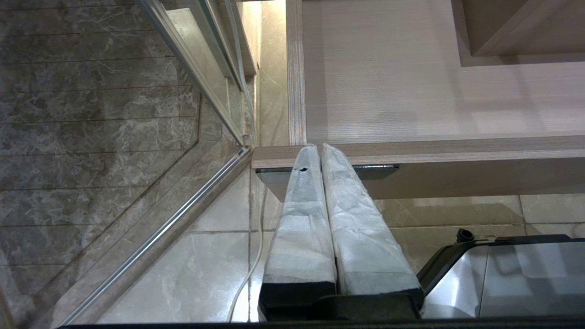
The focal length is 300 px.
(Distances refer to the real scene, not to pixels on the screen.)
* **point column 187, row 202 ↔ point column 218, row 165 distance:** 4 inches
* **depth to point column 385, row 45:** 17 inches
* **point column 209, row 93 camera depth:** 15 inches
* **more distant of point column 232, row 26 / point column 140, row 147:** Point column 140, row 147
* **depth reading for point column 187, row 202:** 24 inches
